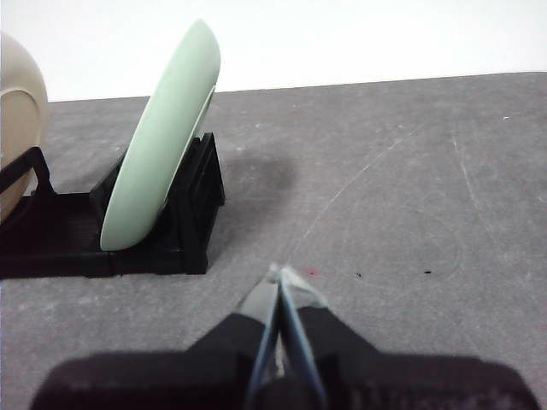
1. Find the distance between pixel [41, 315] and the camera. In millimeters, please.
Approximately 292 mm.
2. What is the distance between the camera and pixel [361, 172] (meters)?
Its depth is about 0.436 m.
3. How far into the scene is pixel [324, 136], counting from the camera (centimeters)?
53.0 cm or so.
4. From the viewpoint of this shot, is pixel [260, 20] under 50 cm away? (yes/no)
No.
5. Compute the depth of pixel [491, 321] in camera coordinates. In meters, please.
It's roughly 0.256 m from the lens.
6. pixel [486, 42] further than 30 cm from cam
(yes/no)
Yes.
